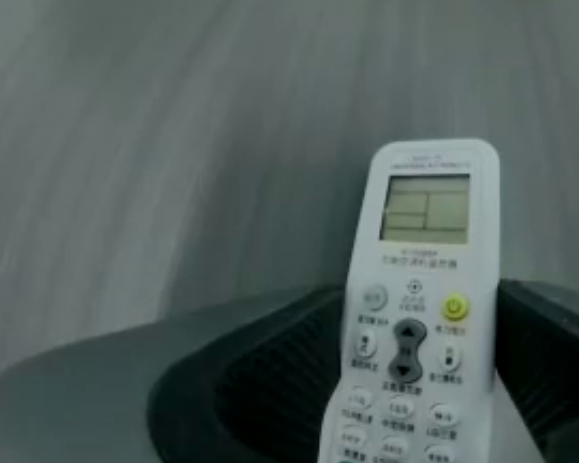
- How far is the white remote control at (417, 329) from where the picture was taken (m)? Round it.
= 0.09
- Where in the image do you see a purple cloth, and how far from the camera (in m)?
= No purple cloth in this image.
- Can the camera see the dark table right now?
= Yes.
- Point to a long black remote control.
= Not found.
